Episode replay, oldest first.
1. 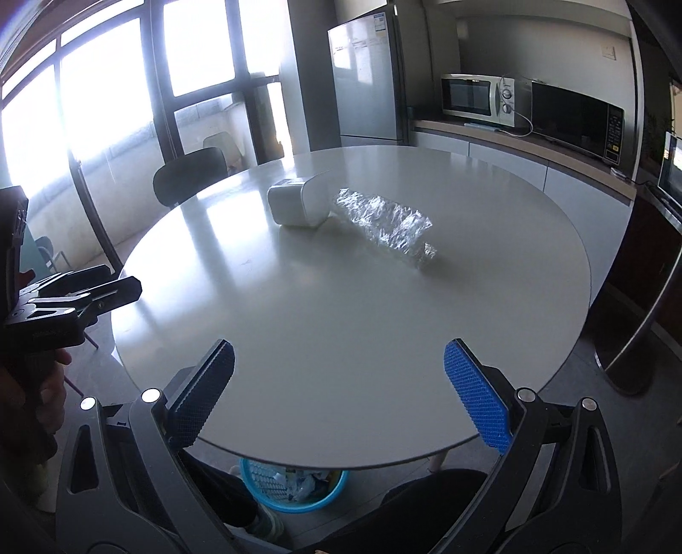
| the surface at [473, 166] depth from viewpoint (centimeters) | 48.6 |
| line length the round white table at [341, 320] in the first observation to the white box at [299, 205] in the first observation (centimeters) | 15.5 |
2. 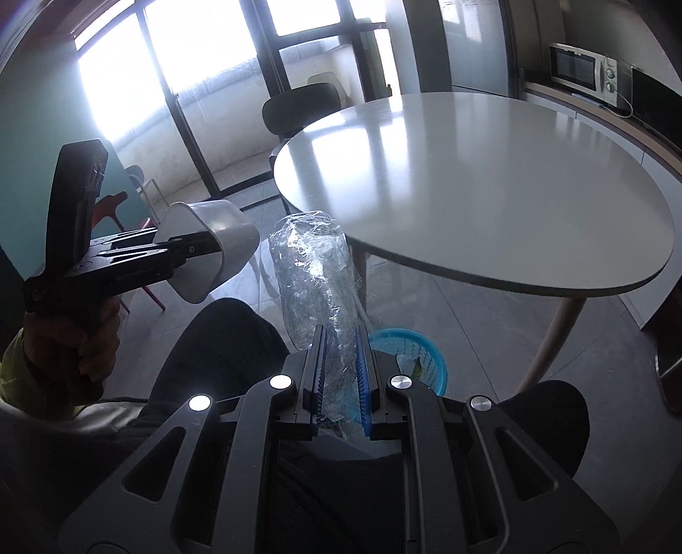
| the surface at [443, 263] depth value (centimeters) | 17.6 |
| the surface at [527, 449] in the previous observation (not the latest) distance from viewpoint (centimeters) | 4.3 |
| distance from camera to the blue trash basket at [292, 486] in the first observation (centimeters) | 49.2 |
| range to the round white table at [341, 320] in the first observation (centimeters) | 19.6 |
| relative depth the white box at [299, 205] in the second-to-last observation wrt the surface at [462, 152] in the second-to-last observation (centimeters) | -71.8 |
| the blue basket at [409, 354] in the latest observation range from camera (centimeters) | 68.7 |
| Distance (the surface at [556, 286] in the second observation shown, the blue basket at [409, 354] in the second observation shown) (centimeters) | 59.5 |
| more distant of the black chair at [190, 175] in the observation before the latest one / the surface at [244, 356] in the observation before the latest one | black chair at [190, 175] in the observation before the latest one |
